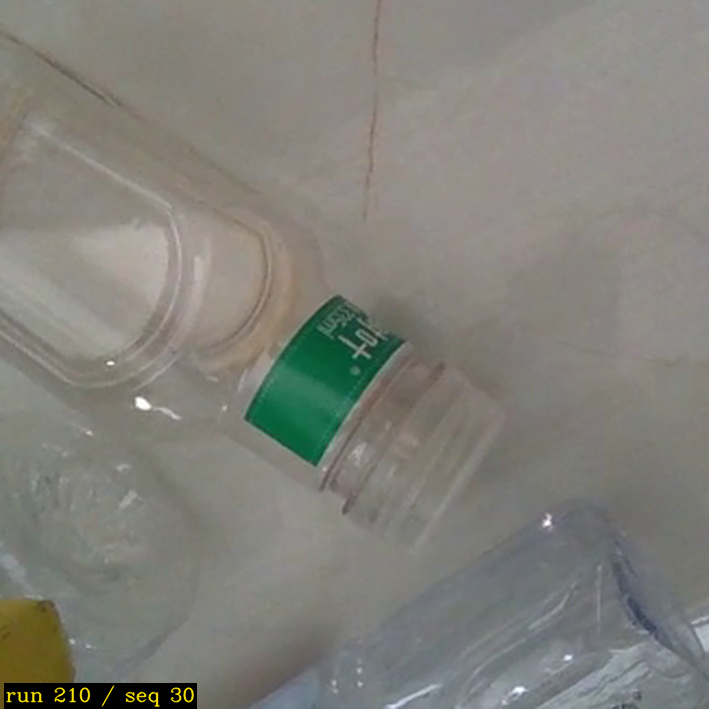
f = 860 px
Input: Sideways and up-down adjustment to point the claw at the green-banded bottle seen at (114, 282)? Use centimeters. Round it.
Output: 8 left; 0 up
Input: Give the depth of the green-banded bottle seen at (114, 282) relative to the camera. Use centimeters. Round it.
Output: 17
